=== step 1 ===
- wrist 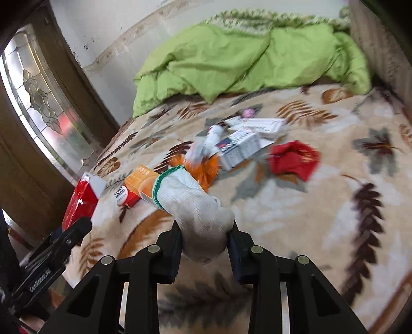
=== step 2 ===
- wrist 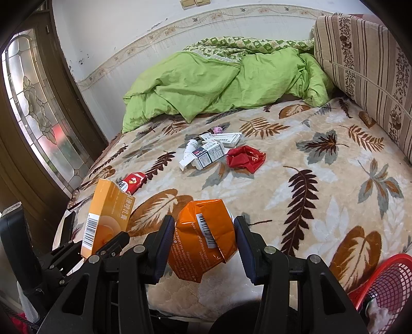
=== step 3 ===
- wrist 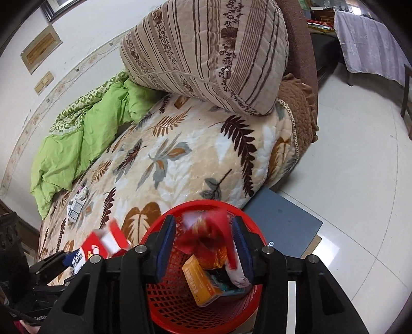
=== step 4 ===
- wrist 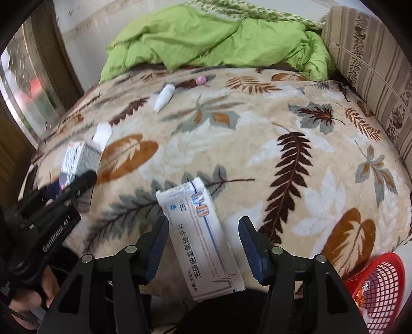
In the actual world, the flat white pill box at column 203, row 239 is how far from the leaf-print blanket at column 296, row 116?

28.9 cm

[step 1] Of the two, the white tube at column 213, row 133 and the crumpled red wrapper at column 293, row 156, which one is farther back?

The white tube

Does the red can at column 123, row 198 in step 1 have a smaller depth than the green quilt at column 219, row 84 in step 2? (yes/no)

Yes

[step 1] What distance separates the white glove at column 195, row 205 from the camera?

10.9 cm

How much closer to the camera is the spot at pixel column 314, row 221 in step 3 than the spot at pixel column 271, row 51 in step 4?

11.4 cm

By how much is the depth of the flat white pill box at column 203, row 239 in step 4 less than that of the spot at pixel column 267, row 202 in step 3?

23.5 cm

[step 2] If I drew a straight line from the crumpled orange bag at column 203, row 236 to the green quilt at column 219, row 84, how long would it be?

62.8 cm

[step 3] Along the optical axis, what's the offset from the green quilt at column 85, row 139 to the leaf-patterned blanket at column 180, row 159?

-32.2 cm

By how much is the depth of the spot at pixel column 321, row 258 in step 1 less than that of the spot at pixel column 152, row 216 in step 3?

17.0 cm

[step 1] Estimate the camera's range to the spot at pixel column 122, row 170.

40.8 cm

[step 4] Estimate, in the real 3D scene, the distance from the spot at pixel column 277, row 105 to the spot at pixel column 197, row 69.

35.6 cm

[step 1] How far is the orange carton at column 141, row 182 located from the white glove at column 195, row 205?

18.6 cm

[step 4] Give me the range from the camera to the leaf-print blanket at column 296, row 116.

26.2 cm

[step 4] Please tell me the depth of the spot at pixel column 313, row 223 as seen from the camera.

14.1 cm

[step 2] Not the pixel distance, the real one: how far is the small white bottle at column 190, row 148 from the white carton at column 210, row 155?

7.3 cm

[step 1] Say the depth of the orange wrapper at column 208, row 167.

25.3 cm

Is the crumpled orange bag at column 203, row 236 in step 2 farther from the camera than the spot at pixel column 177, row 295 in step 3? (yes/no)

No

